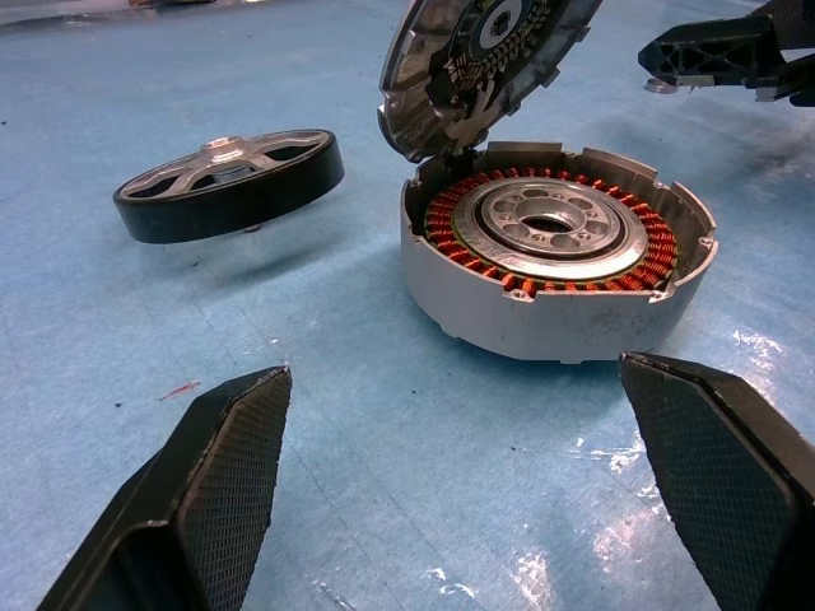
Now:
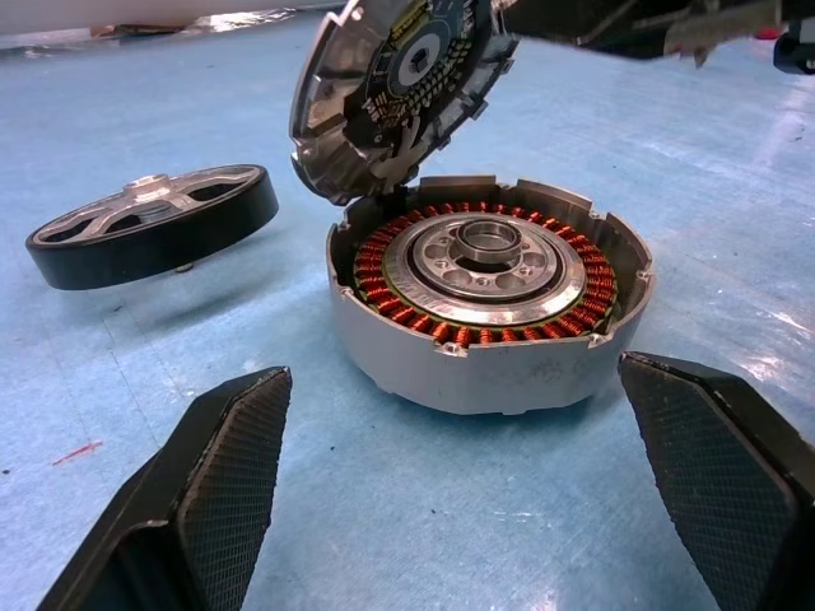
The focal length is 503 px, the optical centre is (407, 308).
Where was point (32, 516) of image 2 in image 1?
[148, 443]
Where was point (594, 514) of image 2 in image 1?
hidden
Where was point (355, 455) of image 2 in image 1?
[436, 398]
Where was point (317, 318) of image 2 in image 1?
[386, 276]
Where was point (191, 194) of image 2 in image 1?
[267, 154]
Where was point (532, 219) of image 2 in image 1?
[596, 186]
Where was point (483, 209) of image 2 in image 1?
[547, 175]
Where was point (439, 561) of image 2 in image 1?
[523, 491]
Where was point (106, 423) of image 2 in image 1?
[200, 365]
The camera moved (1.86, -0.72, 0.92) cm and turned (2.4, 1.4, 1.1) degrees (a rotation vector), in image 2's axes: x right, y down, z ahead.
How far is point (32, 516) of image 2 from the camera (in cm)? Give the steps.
Same point in image 1: (148, 443)
Lens distortion: small
Corrected for the turn = (148, 443) rotated by (-2.4, -1.4, -1.1) degrees = (132, 473)
Disparity in x = 132 - 32 = 100 px
Pixels from centre = 132 - 407 = -275 px
Depth = (focal length × move right - pixels from centre × move ahead) / disparity = (503 × 1.86 - (-275) × 0.92) / 100 = (935.58 - (-253)) / 100 = 1188.58 / 100 = 11.9 cm
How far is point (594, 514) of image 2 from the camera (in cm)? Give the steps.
Same point in image 1: hidden, so can't triangulate
Depth ≈ 11.6 cm
